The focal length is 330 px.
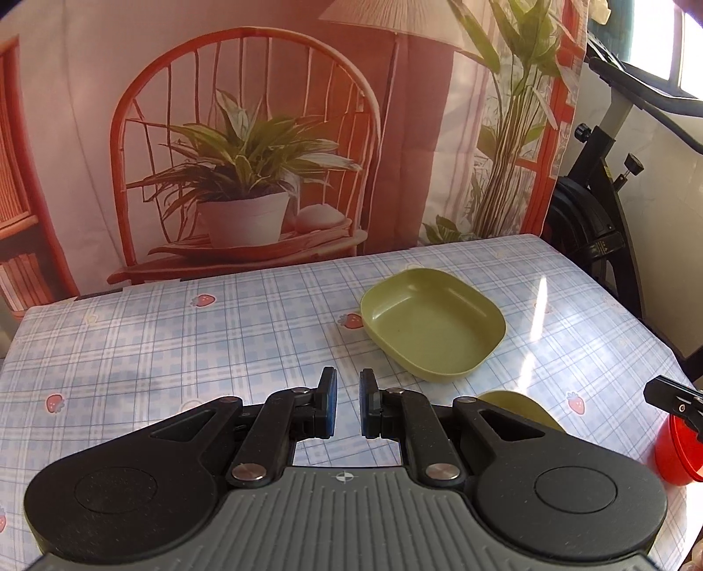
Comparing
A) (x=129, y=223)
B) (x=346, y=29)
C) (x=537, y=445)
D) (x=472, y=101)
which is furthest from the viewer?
(x=472, y=101)

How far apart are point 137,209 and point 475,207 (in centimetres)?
64.2

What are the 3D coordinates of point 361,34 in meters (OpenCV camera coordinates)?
(0.022, -0.370, 0.355)

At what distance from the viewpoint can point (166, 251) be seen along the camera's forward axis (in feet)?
1.567

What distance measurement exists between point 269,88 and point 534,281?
1.598ft

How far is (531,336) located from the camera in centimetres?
36.8

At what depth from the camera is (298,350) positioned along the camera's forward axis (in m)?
0.338

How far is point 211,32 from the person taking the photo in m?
0.291

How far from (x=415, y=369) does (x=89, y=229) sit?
0.507 metres

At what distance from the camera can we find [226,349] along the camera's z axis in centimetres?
33.0

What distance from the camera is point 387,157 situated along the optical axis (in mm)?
517

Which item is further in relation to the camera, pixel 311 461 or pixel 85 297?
pixel 85 297

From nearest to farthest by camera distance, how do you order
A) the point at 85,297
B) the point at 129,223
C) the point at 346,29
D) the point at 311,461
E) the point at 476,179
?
the point at 311,461
the point at 346,29
the point at 85,297
the point at 129,223
the point at 476,179

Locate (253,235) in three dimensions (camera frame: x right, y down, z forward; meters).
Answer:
(-0.148, -0.098, 0.510)

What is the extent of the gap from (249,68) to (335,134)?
0.167m

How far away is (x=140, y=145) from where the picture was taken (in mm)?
354

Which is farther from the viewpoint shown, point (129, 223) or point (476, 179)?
point (476, 179)

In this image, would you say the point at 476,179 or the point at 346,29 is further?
the point at 476,179

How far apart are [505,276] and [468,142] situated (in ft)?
0.882

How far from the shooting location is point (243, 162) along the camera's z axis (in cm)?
43.3

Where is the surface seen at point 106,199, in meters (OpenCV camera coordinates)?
(-0.358, -0.145, 0.379)

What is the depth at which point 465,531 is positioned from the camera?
0.137ft

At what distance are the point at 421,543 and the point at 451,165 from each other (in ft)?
2.055
